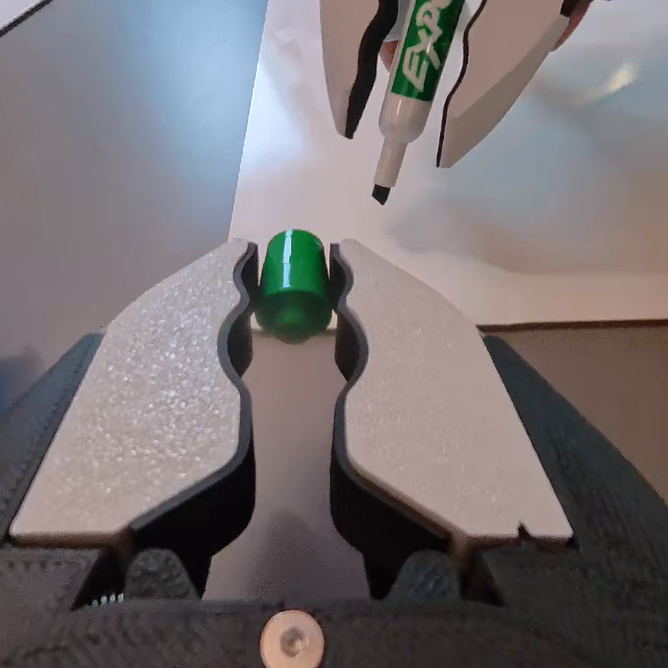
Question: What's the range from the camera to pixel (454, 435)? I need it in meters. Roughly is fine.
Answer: Close to 0.08 m.

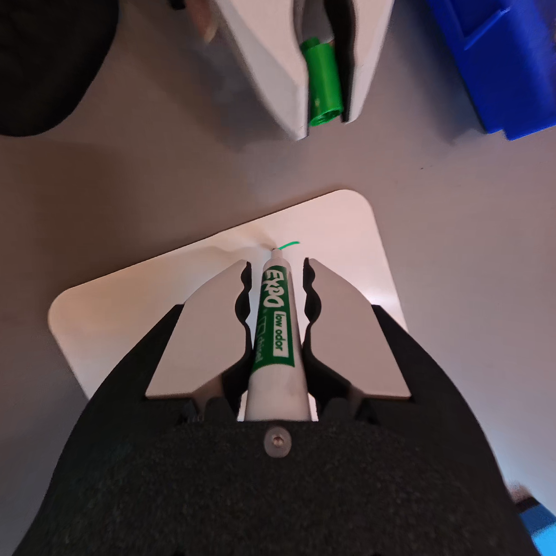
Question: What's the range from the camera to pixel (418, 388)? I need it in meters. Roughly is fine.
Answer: Close to 0.06 m.

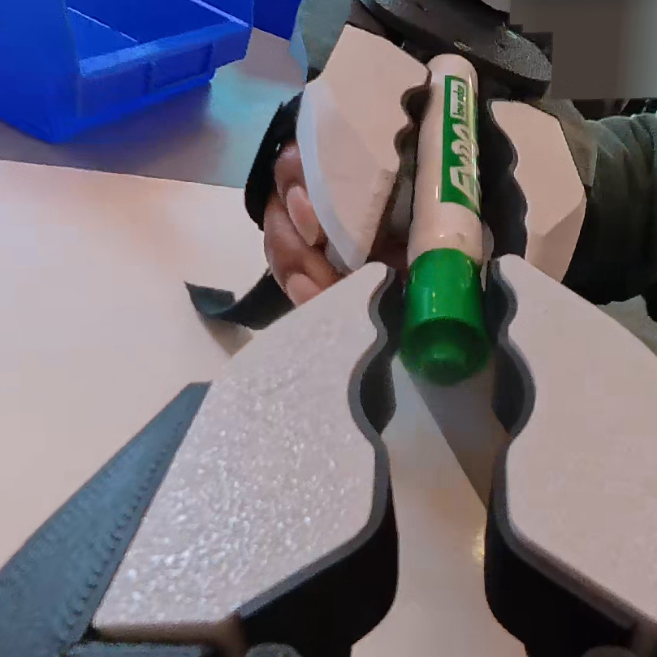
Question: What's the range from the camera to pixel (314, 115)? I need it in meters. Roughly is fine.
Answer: Close to 0.16 m.

